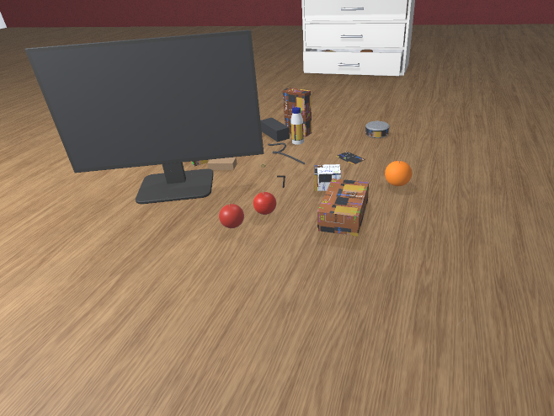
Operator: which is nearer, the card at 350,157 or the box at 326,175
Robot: the box
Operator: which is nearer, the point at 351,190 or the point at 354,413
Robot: the point at 354,413
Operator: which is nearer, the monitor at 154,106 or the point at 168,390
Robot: the point at 168,390
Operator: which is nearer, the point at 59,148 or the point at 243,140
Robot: the point at 243,140
